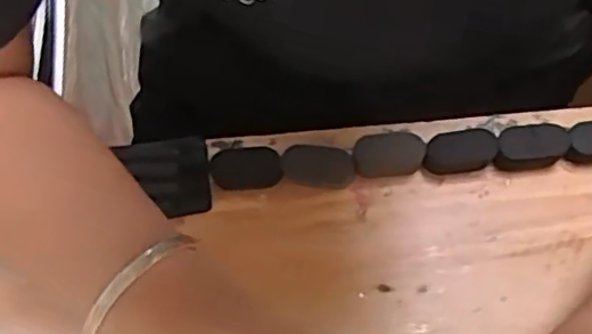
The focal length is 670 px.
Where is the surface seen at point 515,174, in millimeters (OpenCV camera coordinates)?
(119, 4, 358)

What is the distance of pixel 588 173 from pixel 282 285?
0.574ft

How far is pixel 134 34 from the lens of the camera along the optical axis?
0.956 m

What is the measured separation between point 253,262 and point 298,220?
1.29 inches

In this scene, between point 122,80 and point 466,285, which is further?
point 122,80

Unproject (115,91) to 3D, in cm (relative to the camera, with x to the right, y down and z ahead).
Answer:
(-25.0, -10.4, 93.5)

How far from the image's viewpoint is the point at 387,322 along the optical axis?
0.336 meters

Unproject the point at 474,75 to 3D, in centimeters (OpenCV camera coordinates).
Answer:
(12.6, -6.5, 47.0)

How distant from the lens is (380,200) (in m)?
0.355

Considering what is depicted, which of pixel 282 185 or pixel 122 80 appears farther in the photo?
pixel 122 80

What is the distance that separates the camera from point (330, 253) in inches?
13.76

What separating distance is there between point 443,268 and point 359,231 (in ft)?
0.155

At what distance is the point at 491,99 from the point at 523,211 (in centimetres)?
14.0

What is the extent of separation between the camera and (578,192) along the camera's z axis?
13.95 inches

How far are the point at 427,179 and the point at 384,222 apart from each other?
0.034 m

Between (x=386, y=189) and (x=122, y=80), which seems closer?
(x=386, y=189)

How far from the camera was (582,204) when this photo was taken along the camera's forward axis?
1.154 feet

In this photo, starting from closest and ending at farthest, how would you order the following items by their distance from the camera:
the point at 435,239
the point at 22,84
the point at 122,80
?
the point at 22,84
the point at 435,239
the point at 122,80

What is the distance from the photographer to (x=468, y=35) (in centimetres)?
46.9

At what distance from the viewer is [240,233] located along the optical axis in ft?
1.162

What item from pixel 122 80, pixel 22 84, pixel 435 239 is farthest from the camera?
pixel 122 80

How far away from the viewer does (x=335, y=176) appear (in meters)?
0.347

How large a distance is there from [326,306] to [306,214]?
0.049m
